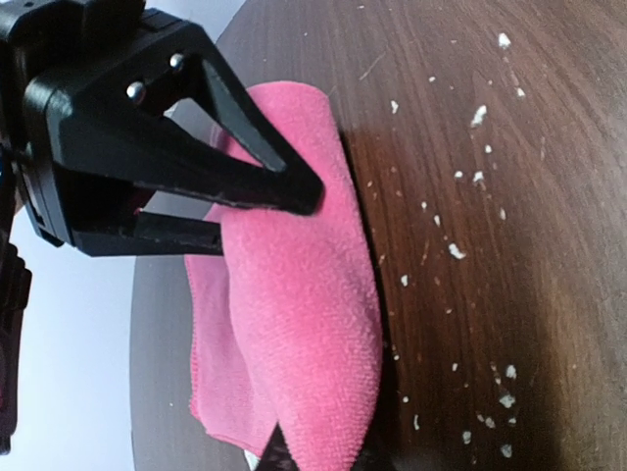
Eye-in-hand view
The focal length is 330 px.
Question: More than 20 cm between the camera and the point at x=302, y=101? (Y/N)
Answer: N

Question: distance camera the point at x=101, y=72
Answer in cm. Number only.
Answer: 6.2

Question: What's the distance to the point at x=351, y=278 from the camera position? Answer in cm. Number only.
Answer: 9.0

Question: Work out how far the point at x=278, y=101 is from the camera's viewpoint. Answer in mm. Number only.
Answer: 122

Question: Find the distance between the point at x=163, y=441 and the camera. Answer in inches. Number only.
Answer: 11.5

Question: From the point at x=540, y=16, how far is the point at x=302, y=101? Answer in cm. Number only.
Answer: 10.0

